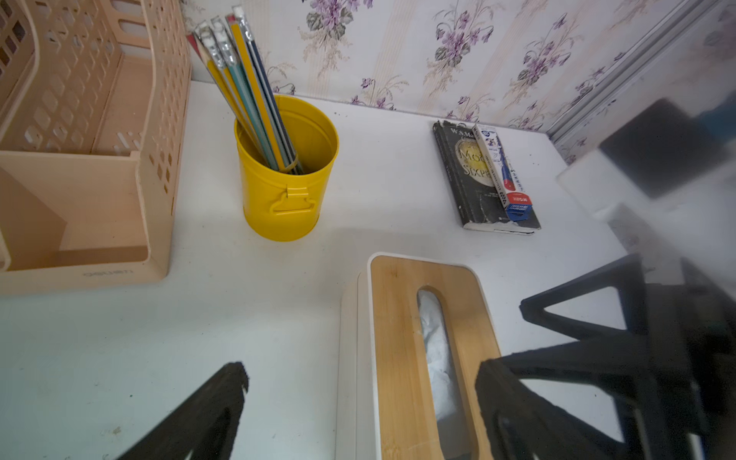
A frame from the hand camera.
Measured point to point, the surface at [530, 435] and the tissue box at [393, 317] are 5.6 in apart.
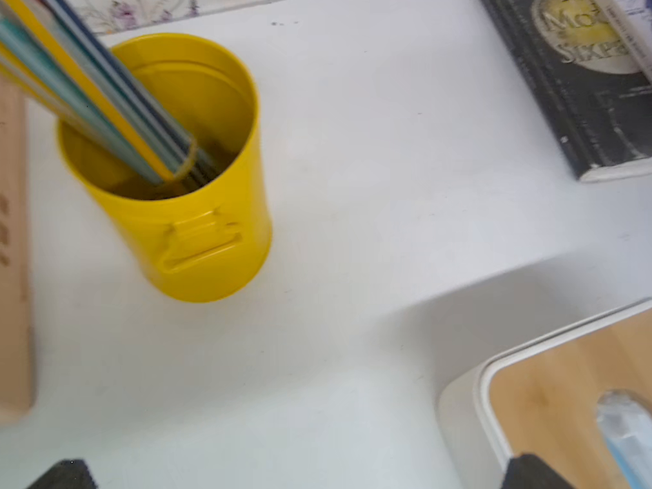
Measured point to point, the surface at [74, 390] and the surface at [116, 155] are 5.3 in apart.
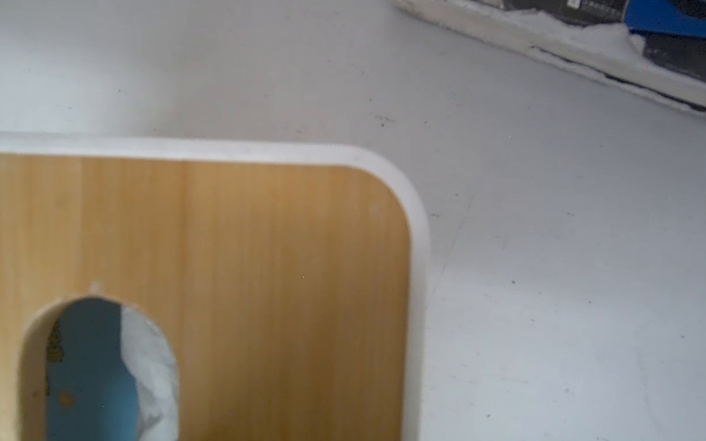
Measured point to point, the surface at [450, 390] and the surface at [555, 354] are 1.9 in apart.
